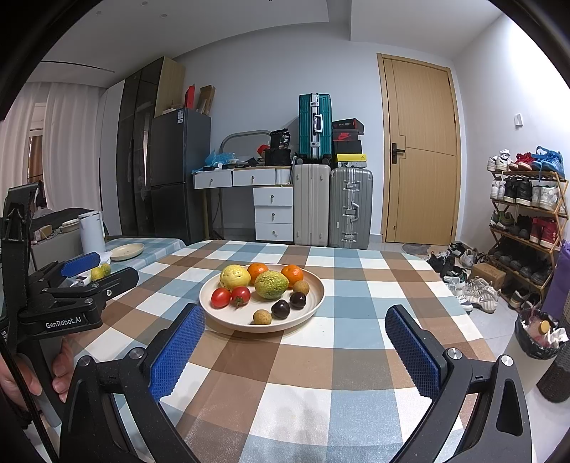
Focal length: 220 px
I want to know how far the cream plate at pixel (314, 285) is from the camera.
37.0cm
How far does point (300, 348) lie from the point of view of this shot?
24.3cm
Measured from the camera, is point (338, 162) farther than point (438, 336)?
yes
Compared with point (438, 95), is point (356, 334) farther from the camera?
no
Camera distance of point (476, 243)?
170.7cm
